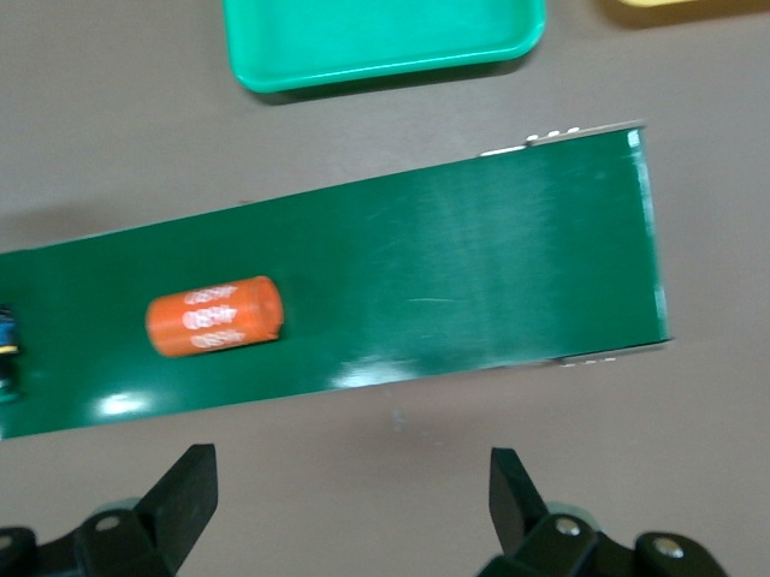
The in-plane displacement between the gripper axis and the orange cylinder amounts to 8.9 cm to the left and 2.6 cm up.
